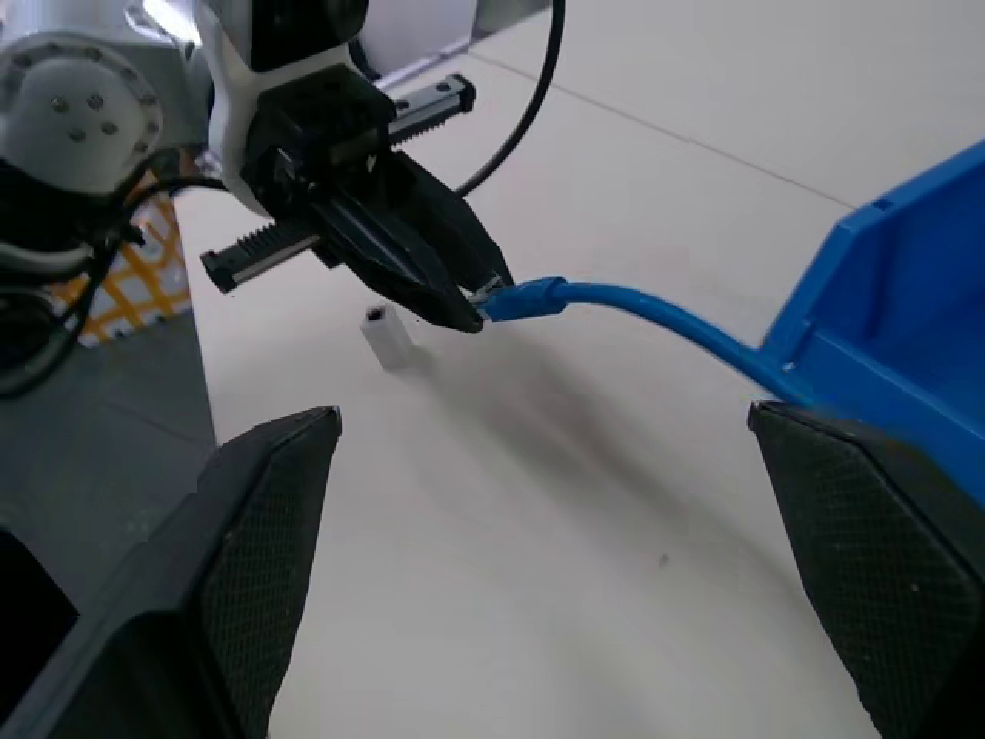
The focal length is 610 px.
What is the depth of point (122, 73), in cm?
22.2
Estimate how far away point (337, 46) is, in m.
0.21
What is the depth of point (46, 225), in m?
0.25
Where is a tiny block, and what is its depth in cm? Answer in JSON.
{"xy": [387, 333], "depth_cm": 33.7}
